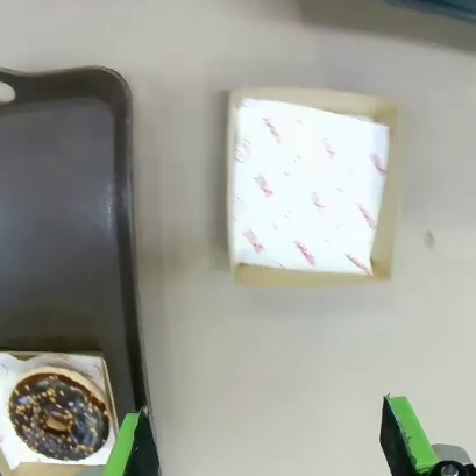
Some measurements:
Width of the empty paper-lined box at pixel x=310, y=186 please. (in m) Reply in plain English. Edge to edge, the empty paper-lined box at pixel x=310, y=186 spans 0.139m.
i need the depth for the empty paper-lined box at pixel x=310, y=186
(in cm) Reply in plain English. In this image, the depth of the empty paper-lined box at pixel x=310, y=186 is roughly 33.2cm.
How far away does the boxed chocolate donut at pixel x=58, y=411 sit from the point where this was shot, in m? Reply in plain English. The z-distance from the camera to the boxed chocolate donut at pixel x=58, y=411 is 0.303m.
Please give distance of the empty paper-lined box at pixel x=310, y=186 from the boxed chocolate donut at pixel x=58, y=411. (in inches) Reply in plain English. The 3D distance between the empty paper-lined box at pixel x=310, y=186 and the boxed chocolate donut at pixel x=58, y=411 comes to 10.9in.
